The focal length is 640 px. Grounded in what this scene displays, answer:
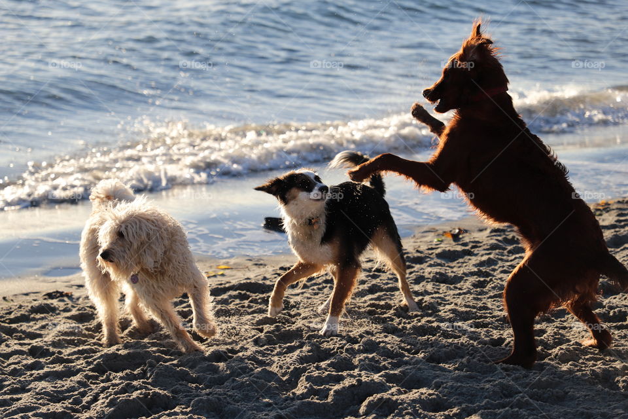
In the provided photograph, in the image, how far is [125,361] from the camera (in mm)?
4469

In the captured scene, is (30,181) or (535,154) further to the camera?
(30,181)

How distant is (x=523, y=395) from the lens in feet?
12.1

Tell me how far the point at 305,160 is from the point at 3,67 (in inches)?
276

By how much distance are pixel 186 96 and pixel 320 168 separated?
4743mm

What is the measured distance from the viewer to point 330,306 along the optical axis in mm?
5168

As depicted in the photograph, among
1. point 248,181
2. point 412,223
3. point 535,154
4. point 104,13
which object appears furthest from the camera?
point 104,13

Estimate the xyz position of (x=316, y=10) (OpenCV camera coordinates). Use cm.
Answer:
(7, -603, 1928)

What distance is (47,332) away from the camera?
16.7 feet

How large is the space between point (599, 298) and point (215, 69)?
1178 centimetres

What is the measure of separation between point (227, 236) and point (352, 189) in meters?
2.40

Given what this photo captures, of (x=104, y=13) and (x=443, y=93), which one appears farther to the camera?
(x=104, y=13)

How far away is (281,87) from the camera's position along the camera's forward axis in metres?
14.6

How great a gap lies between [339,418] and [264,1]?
1723 centimetres

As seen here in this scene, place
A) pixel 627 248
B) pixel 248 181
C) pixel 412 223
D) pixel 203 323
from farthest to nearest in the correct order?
pixel 248 181 > pixel 412 223 > pixel 627 248 > pixel 203 323

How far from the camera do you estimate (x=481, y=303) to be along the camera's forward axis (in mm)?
5410

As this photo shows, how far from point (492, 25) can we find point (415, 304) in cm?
1777

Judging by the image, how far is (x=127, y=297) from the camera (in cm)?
517

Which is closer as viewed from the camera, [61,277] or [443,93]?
[443,93]

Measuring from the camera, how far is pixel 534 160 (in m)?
3.88

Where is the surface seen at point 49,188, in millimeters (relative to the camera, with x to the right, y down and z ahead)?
(-3654, -294, 8789)

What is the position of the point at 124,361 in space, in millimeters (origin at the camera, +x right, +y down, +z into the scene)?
(-1331, 1064, 4473)

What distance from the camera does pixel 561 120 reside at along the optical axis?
44.3 ft
